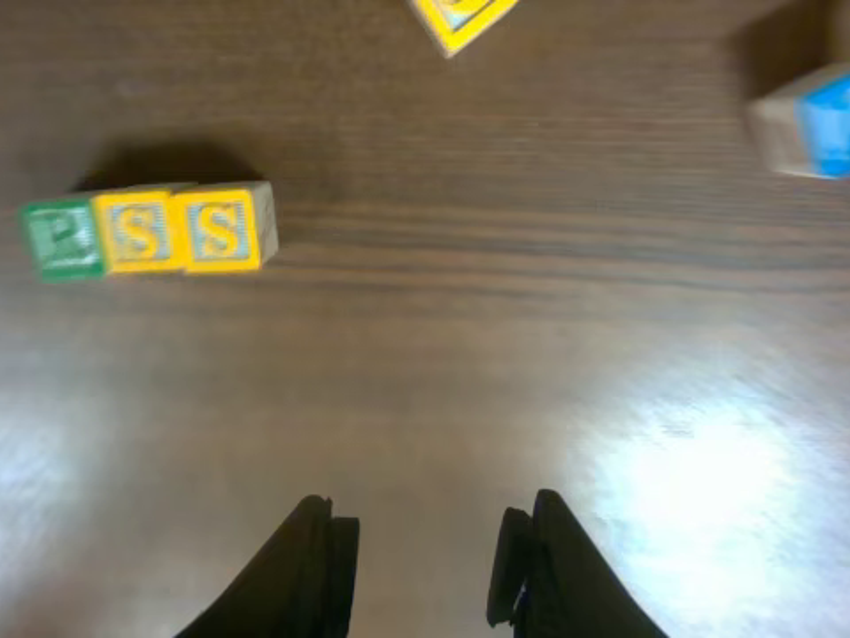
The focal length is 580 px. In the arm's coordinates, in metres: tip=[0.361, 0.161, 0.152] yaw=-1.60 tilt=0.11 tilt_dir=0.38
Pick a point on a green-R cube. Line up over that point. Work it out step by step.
Green-R cube: at (61, 224)
Where the gripper would land: (410, 274)
Error right in the image ≈ -0.134 m
Error up in the image ≈ 0.027 m
Image right, in the arm's axes = (cos(yaw), sin(yaw)) = (cos(-1.60), sin(-1.60)) = (-0.029, -1.000)
Image up, in the arm's axes = (-sin(yaw), cos(yaw)) = (1.000, -0.029)
Move = error right × image right + error up × image up = -0.134 × (-0.029, -1.000) + 0.027 × (1.000, -0.029) = (0.031, 0.133) m
New position = tip + move = (0.361, 0.161) + (0.031, 0.133) = (0.392, 0.294) m
Distance to move = √(0.031² + 0.133²) = 0.137 m
Lined up already (within 0.02 m)? 0.137 ≥ 0.02, so no
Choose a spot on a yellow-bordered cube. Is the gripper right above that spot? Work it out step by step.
Yellow-bordered cube: at (139, 220)
Where the gripper would land: (410, 274)
Error right in the image ≈ -0.102 m
Error up in the image ≈ 0.028 m
Image right, in the arm's axes = (cos(yaw), sin(yaw)) = (cos(-1.60), sin(-1.60)) = (-0.029, -1.000)
Image up, in the arm's axes = (-sin(yaw), cos(yaw)) = (1.000, -0.029)
Move = error right × image right + error up × image up = -0.102 × (-0.029, -1.000) + 0.028 × (1.000, -0.029) = (0.031, 0.101) m
New position = tip + move = (0.361, 0.161) + (0.031, 0.101) = (0.392, 0.262) m
Distance to move = √(0.031² + 0.101²) = 0.106 m
Lined up (within 0.02 m)? 0.106 ≥ 0.02, so no
